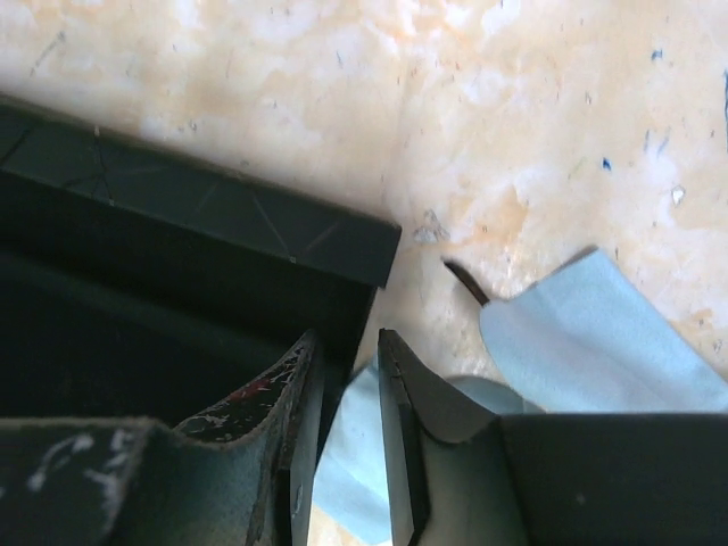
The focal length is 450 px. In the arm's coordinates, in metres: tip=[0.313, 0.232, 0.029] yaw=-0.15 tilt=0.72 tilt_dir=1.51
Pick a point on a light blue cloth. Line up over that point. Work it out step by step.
Light blue cloth: pixel (592, 330)
Spot straight below the gripper: (355, 328)
Gap right in the image ≈ 0.082 m
Gap up in the image ≈ 0.001 m
Image right, in the arm's axes = (cos(yaw), sin(yaw)) = (cos(-0.15), sin(-0.15)) = (0.989, -0.149)
Image up, in the arm's axes = (-sin(yaw), cos(yaw)) = (0.149, 0.989)
Move = gap right × image right + gap up × image up = 0.082 × (0.989, -0.149) + 0.001 × (0.149, 0.989) = (0.081, -0.011) m
Goal = tip + move = (0.313, 0.232) + (0.081, -0.011) = (0.394, 0.221) m
Length of the move = √(0.081² + (-0.011)²) = 0.082 m
Lined up before the move (within 0.02 m)? 0.082 ≥ 0.02, so no
